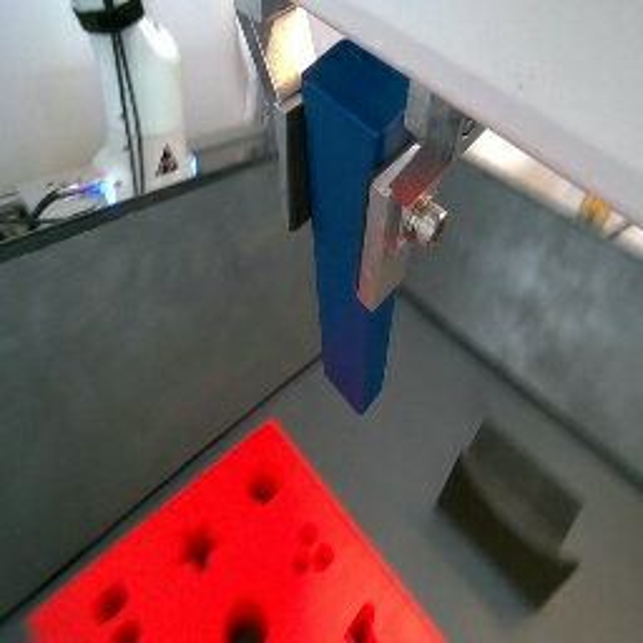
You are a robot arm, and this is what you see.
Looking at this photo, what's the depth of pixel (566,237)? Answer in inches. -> I'd estimate 23.0 in.
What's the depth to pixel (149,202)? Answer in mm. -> The depth is 432 mm.
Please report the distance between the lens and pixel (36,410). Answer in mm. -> It's roughly 346 mm from the lens.
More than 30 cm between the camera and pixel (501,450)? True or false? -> true
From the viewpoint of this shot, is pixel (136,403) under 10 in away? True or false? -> false
